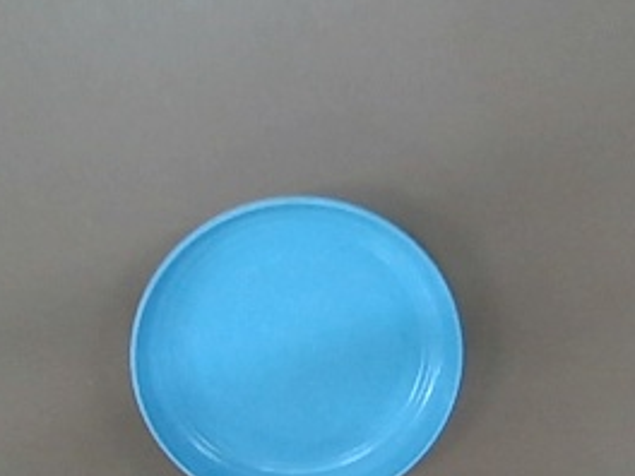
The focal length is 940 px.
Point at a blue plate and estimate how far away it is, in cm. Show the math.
Location: (299, 330)
Edge pixels: (133, 354), (463, 354)
Size in the image = 463 - 133 = 330 px
Real size ≈ 19.7 cm
Depth = focal length * real size / size in the image = 940 * 19.7 / 330 = 56.1 cm
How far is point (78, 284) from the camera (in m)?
0.562
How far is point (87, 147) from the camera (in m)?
0.541
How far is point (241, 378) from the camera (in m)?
0.578
